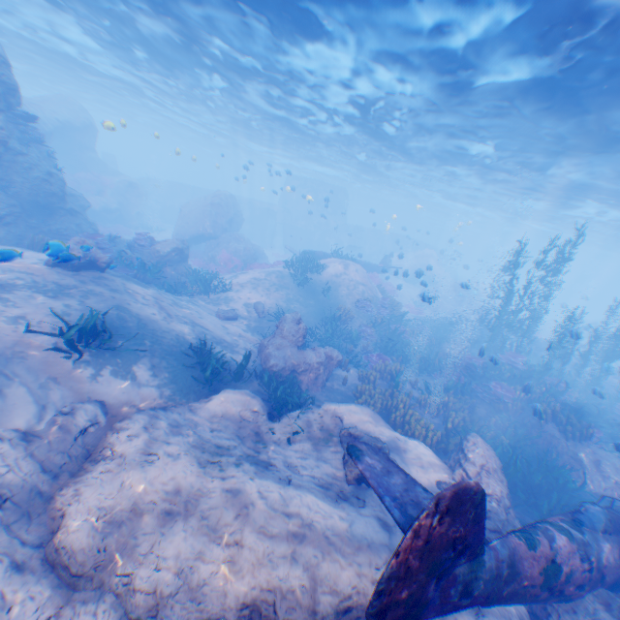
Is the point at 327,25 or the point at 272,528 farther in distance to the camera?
the point at 327,25

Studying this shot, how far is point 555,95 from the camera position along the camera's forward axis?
473 inches

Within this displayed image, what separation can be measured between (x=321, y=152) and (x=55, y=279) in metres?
31.0

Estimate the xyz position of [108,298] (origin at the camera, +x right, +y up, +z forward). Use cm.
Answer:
(-632, 35, 970)

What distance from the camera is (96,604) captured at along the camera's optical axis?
178 inches

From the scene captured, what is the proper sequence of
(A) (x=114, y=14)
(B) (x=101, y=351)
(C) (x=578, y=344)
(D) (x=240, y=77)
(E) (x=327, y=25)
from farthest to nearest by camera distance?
(C) (x=578, y=344)
(D) (x=240, y=77)
(A) (x=114, y=14)
(E) (x=327, y=25)
(B) (x=101, y=351)

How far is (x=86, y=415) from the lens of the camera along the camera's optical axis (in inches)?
258

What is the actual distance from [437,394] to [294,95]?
1936 centimetres

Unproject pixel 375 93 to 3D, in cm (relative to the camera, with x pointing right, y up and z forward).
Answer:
(340, 1126, 1612)

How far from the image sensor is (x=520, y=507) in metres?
8.57

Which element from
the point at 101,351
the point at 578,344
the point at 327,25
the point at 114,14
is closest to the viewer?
the point at 101,351

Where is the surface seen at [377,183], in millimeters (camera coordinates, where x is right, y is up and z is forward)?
(9719, 18250, 44750)

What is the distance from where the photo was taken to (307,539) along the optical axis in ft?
17.7

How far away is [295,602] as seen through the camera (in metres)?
4.84

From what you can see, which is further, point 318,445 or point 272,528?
point 318,445

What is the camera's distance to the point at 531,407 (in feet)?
32.9

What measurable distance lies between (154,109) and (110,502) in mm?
43277

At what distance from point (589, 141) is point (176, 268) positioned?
22372mm

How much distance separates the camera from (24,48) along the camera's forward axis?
25766mm

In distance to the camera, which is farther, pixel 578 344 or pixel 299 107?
pixel 578 344

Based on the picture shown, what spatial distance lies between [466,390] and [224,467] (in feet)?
35.3

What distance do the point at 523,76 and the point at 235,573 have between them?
16.9m

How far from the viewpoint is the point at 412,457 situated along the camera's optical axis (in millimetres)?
8305
